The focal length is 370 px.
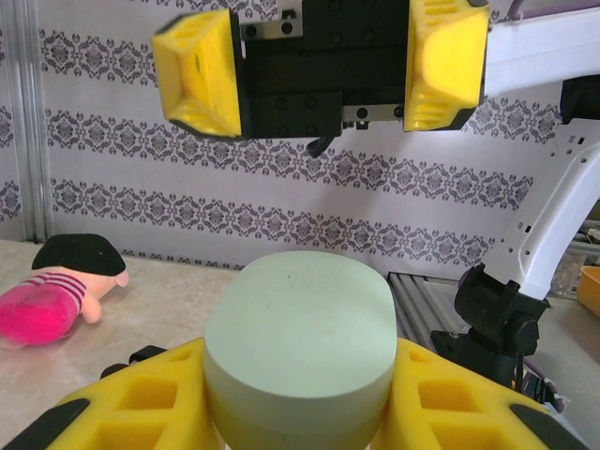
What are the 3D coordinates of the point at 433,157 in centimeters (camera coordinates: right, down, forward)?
(26.6, -13.5, 69.9)

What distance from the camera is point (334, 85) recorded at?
196mm

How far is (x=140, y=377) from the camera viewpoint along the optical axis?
0.070 m

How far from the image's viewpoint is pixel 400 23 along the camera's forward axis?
17.6cm

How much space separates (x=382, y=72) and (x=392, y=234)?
0.590 metres

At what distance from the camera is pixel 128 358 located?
0.437 m

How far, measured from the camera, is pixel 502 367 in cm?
43.6

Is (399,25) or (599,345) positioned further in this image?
(599,345)

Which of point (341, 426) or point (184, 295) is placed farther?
point (184, 295)

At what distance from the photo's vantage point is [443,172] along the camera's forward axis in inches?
27.88

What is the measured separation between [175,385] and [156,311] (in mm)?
506

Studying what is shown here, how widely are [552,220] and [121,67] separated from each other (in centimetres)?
70.4

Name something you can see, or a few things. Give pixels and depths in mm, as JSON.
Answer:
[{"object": "case", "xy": [300, 319], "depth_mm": 76}]

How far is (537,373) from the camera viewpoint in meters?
0.503

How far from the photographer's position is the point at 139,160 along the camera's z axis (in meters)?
0.713

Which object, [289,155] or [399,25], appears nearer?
[399,25]

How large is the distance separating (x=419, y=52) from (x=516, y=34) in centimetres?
24.1

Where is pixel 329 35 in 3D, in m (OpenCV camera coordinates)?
(0.018, -0.097, 0.184)
